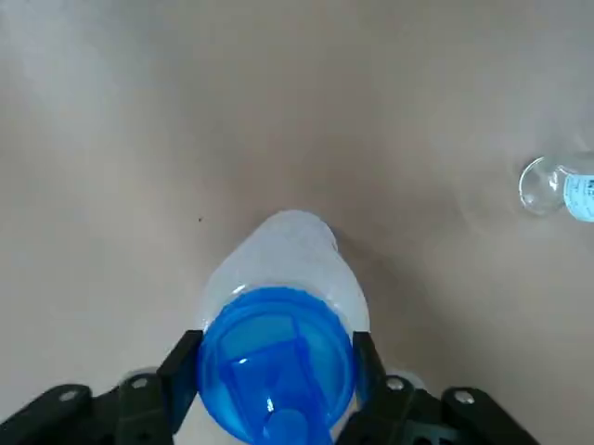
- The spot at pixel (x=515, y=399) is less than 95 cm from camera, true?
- yep
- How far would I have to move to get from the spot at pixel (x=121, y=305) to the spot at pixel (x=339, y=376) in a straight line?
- 33.2 cm
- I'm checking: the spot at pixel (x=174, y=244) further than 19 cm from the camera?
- yep
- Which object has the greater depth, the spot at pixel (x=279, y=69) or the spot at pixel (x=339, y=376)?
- the spot at pixel (x=279, y=69)
